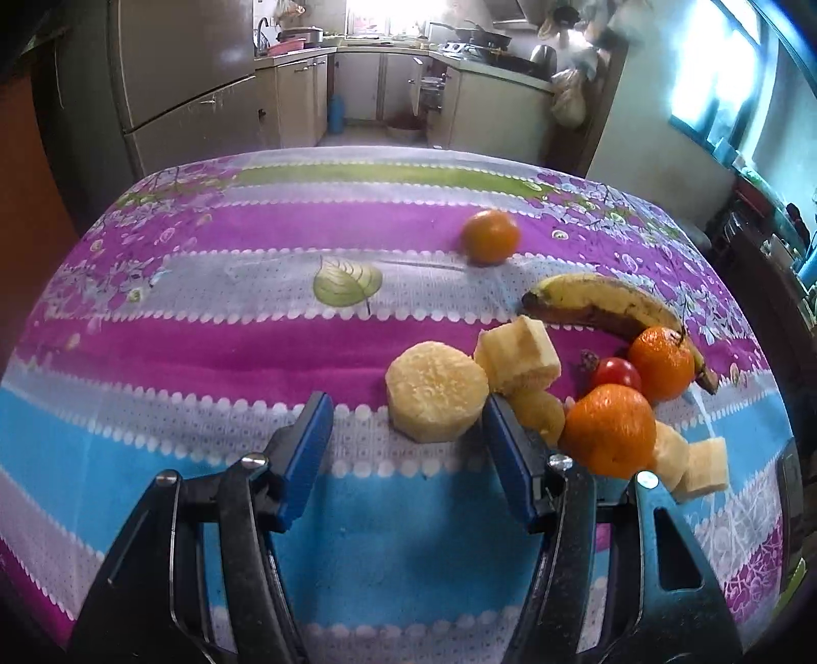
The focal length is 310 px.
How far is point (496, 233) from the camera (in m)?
0.174
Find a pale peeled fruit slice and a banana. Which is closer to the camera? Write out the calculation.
Pale peeled fruit slice: pixel (435, 386), depth: about 11.0 cm
Banana: pixel (582, 298), depth: about 15.0 cm
Comparison: 11.0 < 15.0
Closer to the camera: pale peeled fruit slice
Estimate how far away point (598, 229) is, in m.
0.247
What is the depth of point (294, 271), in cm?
17.1
